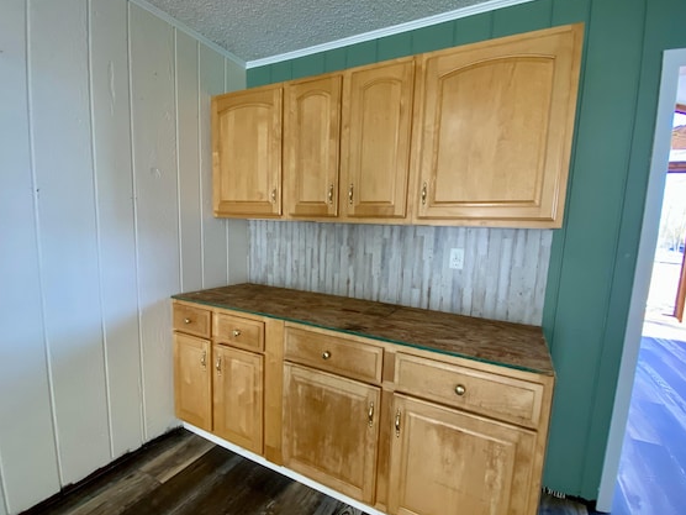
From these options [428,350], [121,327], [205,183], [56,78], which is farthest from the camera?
[205,183]

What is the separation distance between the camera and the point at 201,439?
2034 mm

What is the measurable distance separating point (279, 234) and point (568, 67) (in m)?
1.82

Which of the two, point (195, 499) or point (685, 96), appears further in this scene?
point (685, 96)

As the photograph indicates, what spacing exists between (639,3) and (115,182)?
2562 mm

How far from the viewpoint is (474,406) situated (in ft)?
3.81

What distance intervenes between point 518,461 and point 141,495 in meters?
1.78

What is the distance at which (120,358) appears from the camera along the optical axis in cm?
176

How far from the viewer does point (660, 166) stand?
1.35 meters

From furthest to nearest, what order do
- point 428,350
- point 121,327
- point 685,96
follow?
point 685,96
point 121,327
point 428,350

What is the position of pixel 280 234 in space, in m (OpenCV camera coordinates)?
(-0.45, -0.16, 2.31)

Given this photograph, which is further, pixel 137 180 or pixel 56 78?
pixel 137 180

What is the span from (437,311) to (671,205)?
5.26 meters

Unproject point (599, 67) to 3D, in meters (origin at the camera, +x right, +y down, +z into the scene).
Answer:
(1.16, -0.86, 1.42)

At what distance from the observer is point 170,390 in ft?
6.65

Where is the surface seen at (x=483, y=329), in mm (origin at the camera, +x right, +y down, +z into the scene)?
(672, 345, 1478)

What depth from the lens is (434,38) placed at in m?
1.74

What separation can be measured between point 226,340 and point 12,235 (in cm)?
100

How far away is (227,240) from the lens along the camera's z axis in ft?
7.62

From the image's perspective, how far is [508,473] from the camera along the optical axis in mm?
1115

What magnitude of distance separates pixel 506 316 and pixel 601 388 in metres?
0.54

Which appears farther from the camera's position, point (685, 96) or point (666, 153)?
point (685, 96)

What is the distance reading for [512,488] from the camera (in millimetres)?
1111
